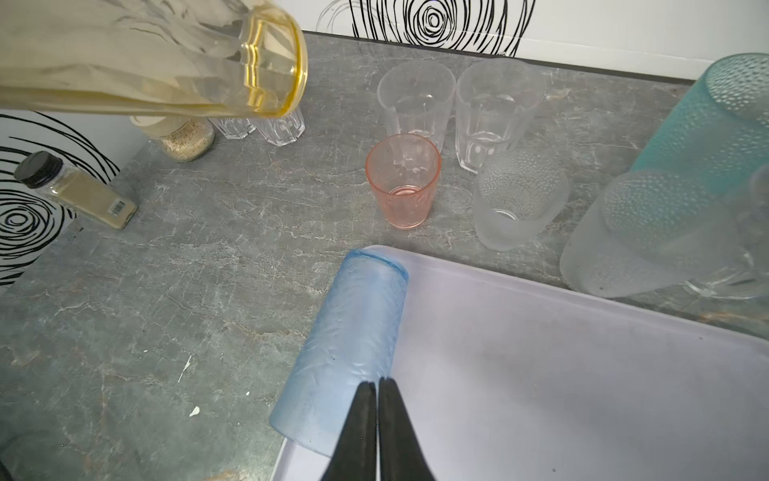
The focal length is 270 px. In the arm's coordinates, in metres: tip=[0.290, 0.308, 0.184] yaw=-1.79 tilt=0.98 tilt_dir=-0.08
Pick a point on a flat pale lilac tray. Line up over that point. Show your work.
Flat pale lilac tray: pixel (583, 375)
Going straight down, the gripper lands at: (410, 393)
Offset right in the image ≈ 0.149 m
Offset up in the image ≈ 0.012 m
Image right, in the arm's axes = (cos(yaw), sin(yaw)) = (cos(-1.79), sin(-1.79)) = (-0.217, -0.976)
Image up, in the arm's axes = (-sin(yaw), cos(yaw)) = (0.976, -0.217)
Move = offset right · image right + offset up · image up = 0.149 · (-0.217, -0.976) + 0.012 · (0.976, -0.217) = (-0.021, -0.148) m
New position = tip + move = (0.290, 0.308) + (-0.021, -0.148) = (0.269, 0.160) m
Distance to move = √((-0.021)² + (-0.148)²) = 0.149 m
Lined up to begin with (within 0.02 m)? 0.149 ≥ 0.02, so no
